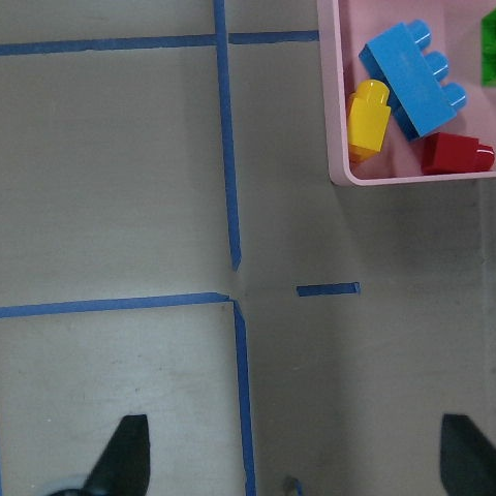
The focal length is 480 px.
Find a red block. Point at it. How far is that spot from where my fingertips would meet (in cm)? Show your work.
Where the fingertips would meet: pixel (298, 421), depth ~ 16.0 cm
Red block: pixel (450, 154), depth ~ 42.4 cm
Ahead = object depth - fingertip depth = 42.4 - 16.0 = 26.4 cm
Right of the fingertips ~ 15.5 cm
Down from the fingertips ~ -14.2 cm
Straight-line distance = sqrt(ahead**2 + right**2 + down**2) = sqrt(26.4**2 + 15.5**2 + (-14.2)**2) = 33.7 cm
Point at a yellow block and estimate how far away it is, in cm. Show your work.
Location: (369, 113)
Edge pixels: (368, 80), (368, 157)
Span in the image = 157 - 80 = 77 px
Real span ~ 6.6 cm
Distance = focal length * real span / span in the image = 480 * 6.6 / 77 = 41.1 cm
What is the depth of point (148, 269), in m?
0.451
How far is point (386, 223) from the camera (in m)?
0.459
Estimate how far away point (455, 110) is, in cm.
42.9
